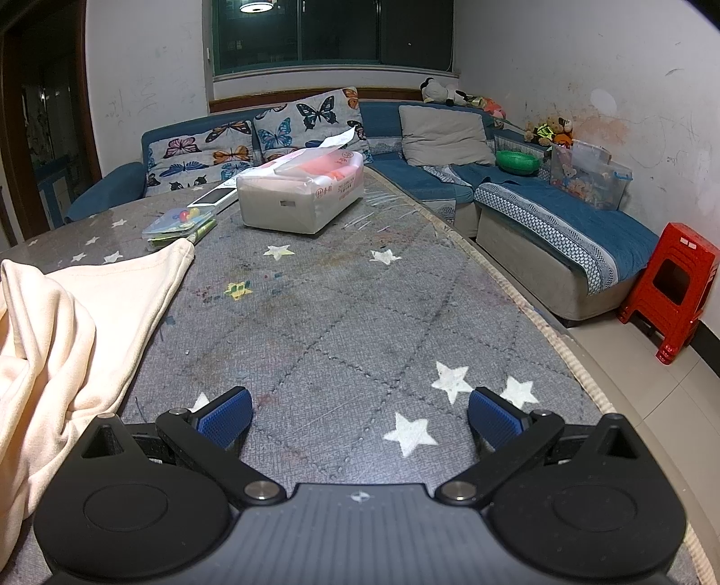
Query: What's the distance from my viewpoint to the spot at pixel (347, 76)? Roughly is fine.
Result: 2.0 m
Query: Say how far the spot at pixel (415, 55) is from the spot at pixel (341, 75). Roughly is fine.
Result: 0.8 m
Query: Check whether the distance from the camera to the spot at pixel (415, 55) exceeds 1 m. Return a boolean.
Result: true
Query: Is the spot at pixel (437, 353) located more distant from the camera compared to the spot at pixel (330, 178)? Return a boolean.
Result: false
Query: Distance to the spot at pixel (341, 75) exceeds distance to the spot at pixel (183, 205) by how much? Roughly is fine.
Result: 1.6 m
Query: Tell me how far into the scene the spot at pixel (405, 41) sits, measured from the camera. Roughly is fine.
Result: 2.2 m
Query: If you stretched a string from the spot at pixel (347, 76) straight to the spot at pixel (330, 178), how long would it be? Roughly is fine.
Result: 2.4 m
